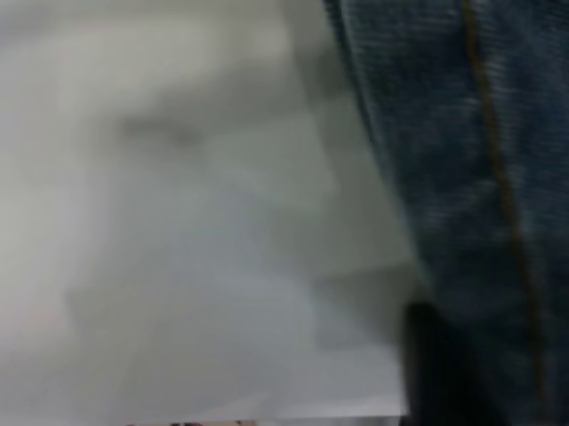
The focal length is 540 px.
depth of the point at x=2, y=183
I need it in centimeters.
That's 16.1 cm.

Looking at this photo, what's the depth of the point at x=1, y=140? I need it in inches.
Roughly 6.1 in from the viewpoint.

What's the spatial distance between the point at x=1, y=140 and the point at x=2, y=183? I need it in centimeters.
roughly 1.3 cm

